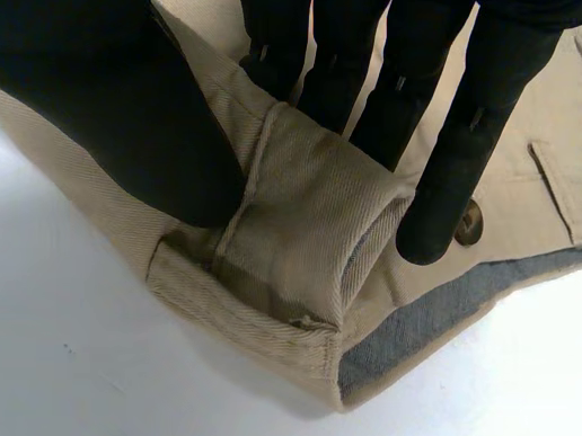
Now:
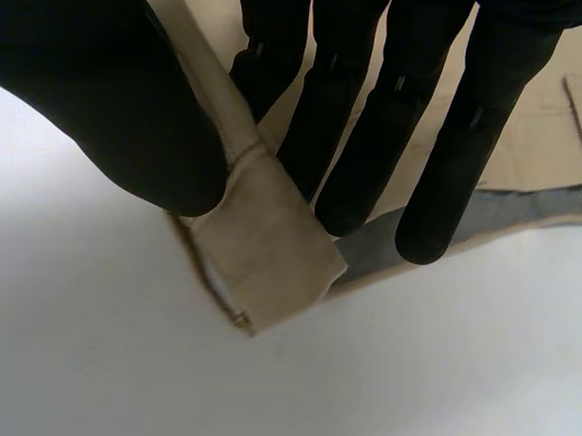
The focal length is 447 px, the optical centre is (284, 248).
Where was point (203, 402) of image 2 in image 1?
out of view
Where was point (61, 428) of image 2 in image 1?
out of view
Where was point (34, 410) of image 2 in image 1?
out of view
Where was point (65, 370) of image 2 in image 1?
out of view
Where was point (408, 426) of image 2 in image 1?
out of view
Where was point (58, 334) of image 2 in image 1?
out of view
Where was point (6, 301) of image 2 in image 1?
out of view
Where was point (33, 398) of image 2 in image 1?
out of view
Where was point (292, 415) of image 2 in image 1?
out of view
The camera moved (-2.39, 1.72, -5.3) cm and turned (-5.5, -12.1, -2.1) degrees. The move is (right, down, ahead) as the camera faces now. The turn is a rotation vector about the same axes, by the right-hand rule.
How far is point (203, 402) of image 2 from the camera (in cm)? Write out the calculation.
Same point in image 1: out of view, so can't triangulate
Depth ~ 16.9 cm
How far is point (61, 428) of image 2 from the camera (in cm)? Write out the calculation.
Same point in image 1: out of view, so can't triangulate
Depth ~ 16.0 cm
